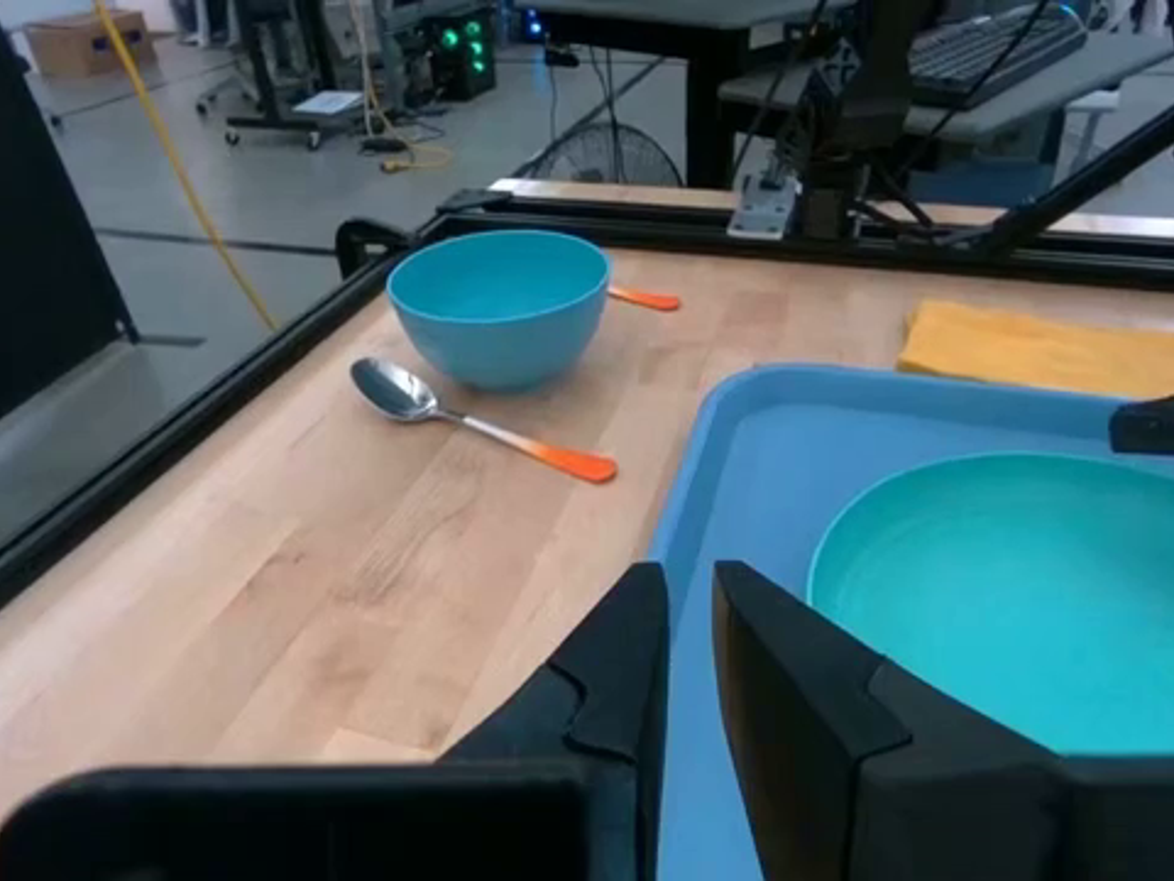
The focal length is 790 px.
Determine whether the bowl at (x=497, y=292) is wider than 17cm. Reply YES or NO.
NO.

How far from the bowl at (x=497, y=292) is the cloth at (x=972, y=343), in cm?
35.0cm.

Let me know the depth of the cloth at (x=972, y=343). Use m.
0.566m.

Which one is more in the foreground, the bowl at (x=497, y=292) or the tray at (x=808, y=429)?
The tray.

